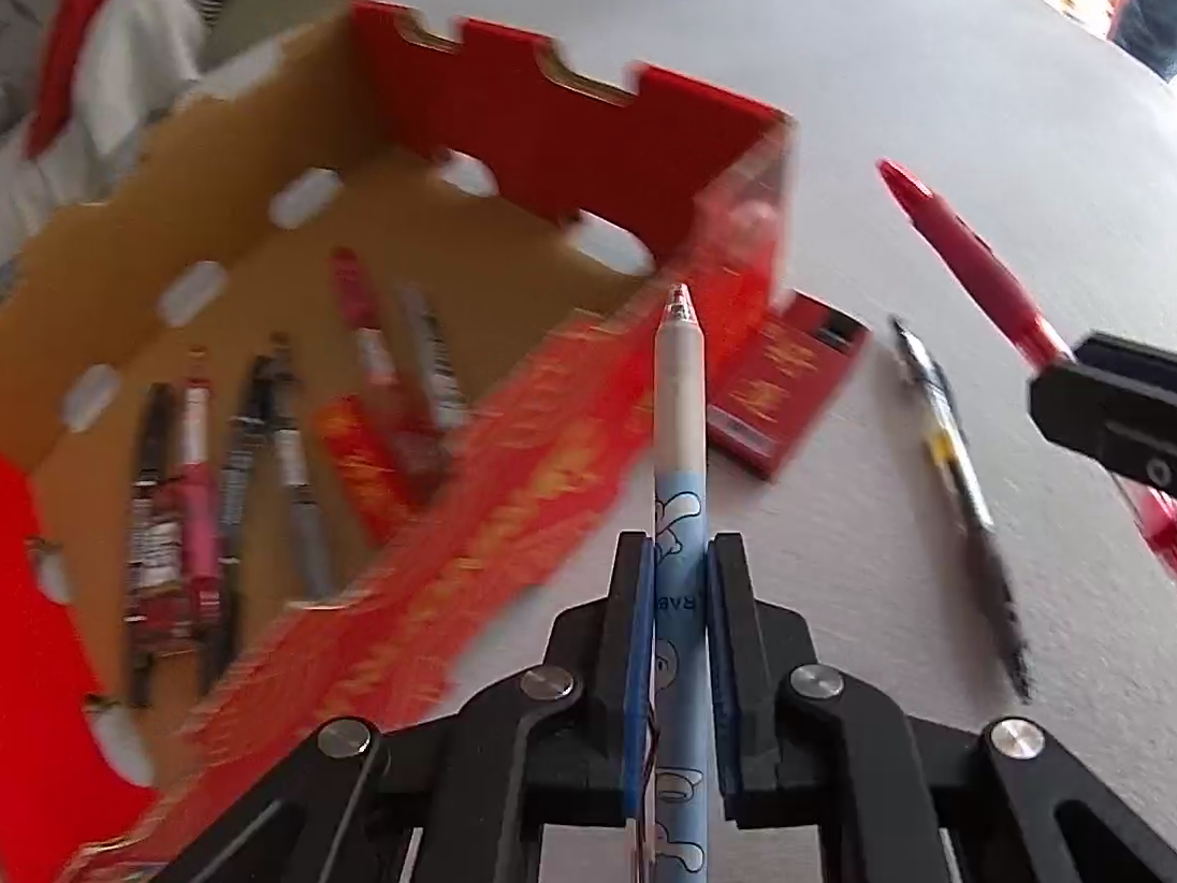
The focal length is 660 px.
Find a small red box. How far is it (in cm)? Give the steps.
Position in the image: (780, 388)
Endpoints: (745, 355), (824, 410)
Apparent size = √((824 - 745)² + (410 - 355)²) = 96 px
Actual size ≈ 3.3 cm
Distance = focal length × actual size / apparent size = 660 × 3.3 / 96 = 22.7 cm
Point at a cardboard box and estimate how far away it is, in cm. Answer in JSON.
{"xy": [436, 517], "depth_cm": 12.5}
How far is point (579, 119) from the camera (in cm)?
22.3
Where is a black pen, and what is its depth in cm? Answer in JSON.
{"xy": [962, 495], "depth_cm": 19.4}
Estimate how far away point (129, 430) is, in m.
0.22
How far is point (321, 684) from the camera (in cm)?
11.4
